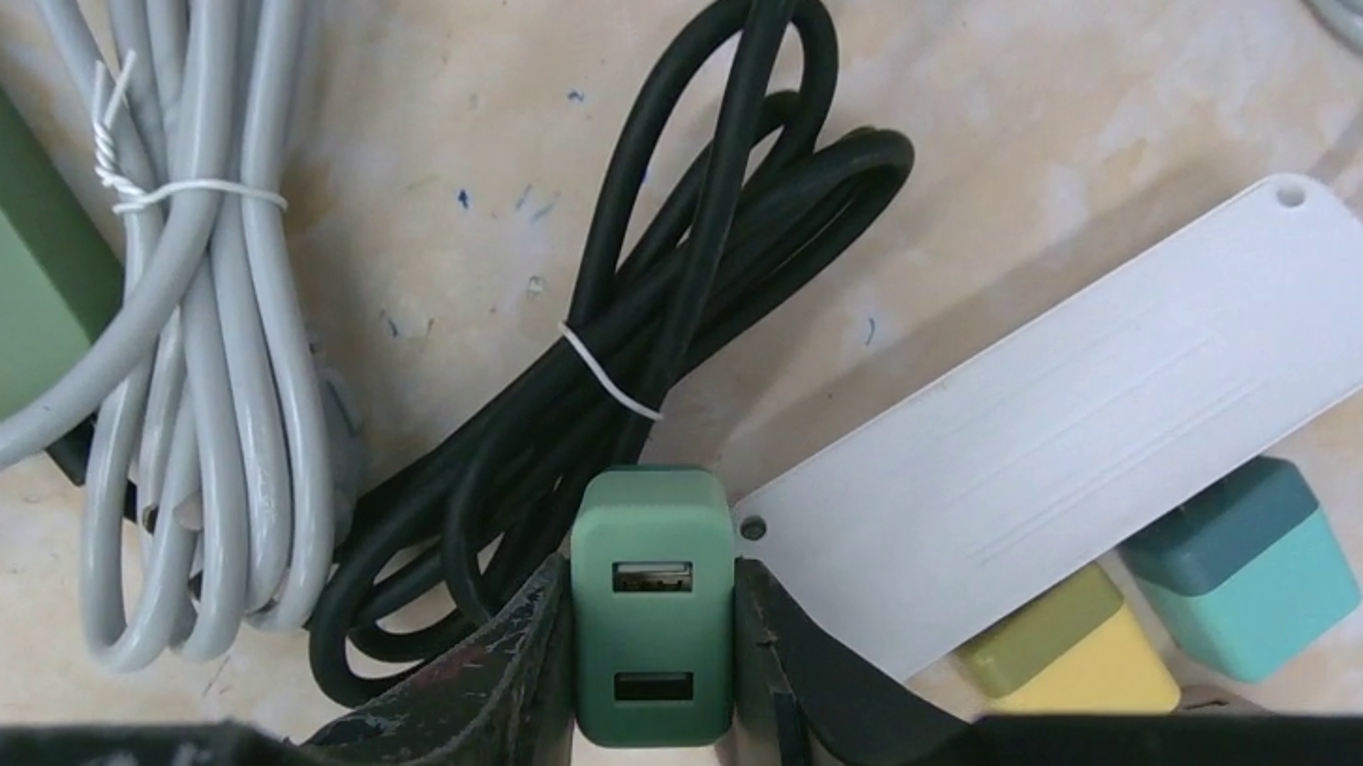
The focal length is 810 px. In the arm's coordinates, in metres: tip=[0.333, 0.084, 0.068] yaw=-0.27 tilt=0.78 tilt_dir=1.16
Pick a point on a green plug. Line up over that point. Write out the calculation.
Green plug: pixel (648, 562)
Spot straight below the gripper: (664, 567)
Gap right in the image: about -0.006 m
Gap up in the image: about 0.008 m
Image right, in the arm's axes = (cos(yaw), sin(yaw)) = (cos(-0.27), sin(-0.27)) = (0.964, -0.267)
Image up, in the arm's axes = (-sin(yaw), cos(yaw)) = (0.267, 0.964)
Move = gap right * image right + gap up * image up = -0.006 * (0.964, -0.267) + 0.008 * (0.267, 0.964) = (-0.004, 0.009) m
Goal = tip + move = (0.333, 0.084) + (-0.004, 0.009) = (0.329, 0.093) m
Distance to move = sqrt((-0.004)^2 + 0.009^2) = 0.010 m
Lined up before moving (within 0.02 m)? 0.010 < 0.02, so yes
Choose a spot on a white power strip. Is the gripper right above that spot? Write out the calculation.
White power strip: pixel (1091, 451)
Spot straight below the gripper: (664, 567)
Gap right in the image: about 0.092 m
Gap up in the image: about 0.020 m
Image right, in the arm's axes = (cos(yaw), sin(yaw)) = (cos(-0.27), sin(-0.27)) = (0.964, -0.267)
Image up, in the arm's axes = (-sin(yaw), cos(yaw)) = (0.267, 0.964)
Move = gap right * image right + gap up * image up = 0.092 * (0.964, -0.267) + 0.020 * (0.267, 0.964) = (0.094, -0.005) m
Goal = tip + move = (0.333, 0.084) + (0.094, -0.005) = (0.427, 0.079) m
Distance to move = sqrt(0.094^2 + (-0.005)^2) = 0.094 m
Lined up (within 0.02 m)? 0.094 >= 0.02, so no
